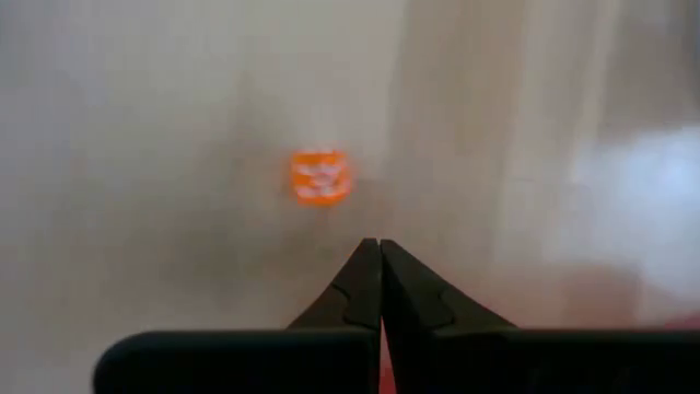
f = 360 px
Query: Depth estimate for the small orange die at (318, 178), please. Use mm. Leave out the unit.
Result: 109
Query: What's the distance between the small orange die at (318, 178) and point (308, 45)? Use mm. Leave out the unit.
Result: 39
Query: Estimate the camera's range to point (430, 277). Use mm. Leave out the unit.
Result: 79
